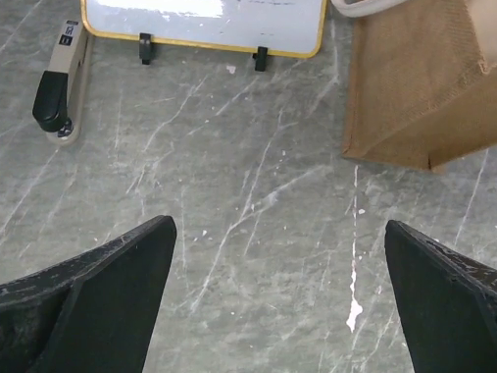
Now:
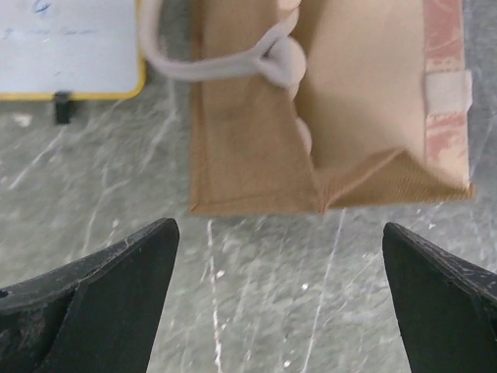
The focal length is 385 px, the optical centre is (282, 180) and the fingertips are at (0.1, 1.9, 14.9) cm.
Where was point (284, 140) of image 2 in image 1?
[456, 34]
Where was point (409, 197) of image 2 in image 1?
out of view
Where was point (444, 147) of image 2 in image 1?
out of view
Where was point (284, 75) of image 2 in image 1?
out of view
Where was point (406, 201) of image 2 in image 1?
out of view
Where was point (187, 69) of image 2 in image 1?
[369, 2]
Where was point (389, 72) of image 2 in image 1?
out of view
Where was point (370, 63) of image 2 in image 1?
out of view
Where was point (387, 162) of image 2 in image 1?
out of view
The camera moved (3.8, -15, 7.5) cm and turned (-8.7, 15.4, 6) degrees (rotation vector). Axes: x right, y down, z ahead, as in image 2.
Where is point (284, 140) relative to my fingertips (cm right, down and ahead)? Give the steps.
Same point in image 1: (456, 34)
Lens distortion: small
With the camera's turn undone = (456, 34) rotated by (8.7, -15.4, -6) degrees = (332, -36)
Shift in y = -36 - 140 = -176 px
Pixels from centre = -36 - 180 = -216 px
Depth = (focal length * move down - pixels from centre * move ahead) / shift = (385 * (-15) - (-216) * 7.5) / (-176) = (-5775 - (-1620)) / (-176) = -4155 / (-176) = 23.6 cm
Right of the camera = (x - centre x) * depth / focal length = (284 - 282) * 23.6 / 385 = 0.1 cm
Down from the camera = (y - centre y) * depth / focal length = (140 - 180) * 23.6 / 385 = -2.5 cm
Offset = (right, down, depth) - fingertips = (0.1, -2.5, 23.6) - (0.1, 1.9, 14.9) = (0.0, -4.4, 8.7) cm
Between the fingers? no
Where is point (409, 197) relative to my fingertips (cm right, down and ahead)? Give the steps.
Same point in image 1: out of view, so can't triangulate
Depth ~ 30.3 cm
Right of the camera = (x - centre x) * depth / focal length = (409 - 282) * 30.3 / 385 = 10.0 cm
Down from the camera = (y - centre y) * depth / focal length = (197 - 180) * 30.3 / 385 = 1.3 cm
Offset = (right, down, depth) - fingertips = (10.0, 1.3, 30.3) - (0.1, 1.9, 14.9) = (9.9, -0.6, 15.4) cm
Between the fingers? no
